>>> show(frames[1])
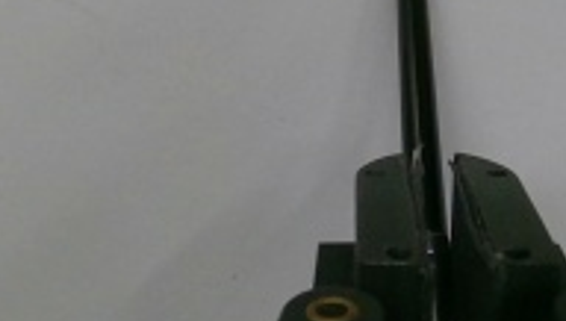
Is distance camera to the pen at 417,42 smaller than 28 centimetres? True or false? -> True.
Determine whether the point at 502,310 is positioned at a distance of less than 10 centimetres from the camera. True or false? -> True.
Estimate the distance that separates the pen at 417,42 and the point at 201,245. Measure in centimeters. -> 6.9
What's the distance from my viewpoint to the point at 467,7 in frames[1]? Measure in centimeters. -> 15.9
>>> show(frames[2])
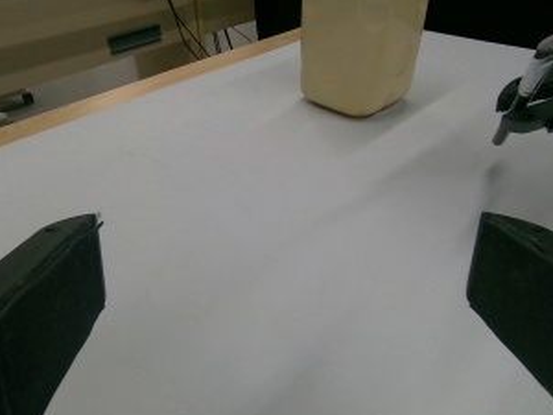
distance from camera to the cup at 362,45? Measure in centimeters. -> 31.1
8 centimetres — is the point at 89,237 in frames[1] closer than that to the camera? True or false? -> False.
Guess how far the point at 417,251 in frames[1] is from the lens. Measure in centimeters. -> 7.8
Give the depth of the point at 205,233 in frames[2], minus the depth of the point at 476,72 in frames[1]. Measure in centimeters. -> 9.1
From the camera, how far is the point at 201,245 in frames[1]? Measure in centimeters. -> 14.3
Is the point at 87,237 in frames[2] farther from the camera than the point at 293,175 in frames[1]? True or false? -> False.
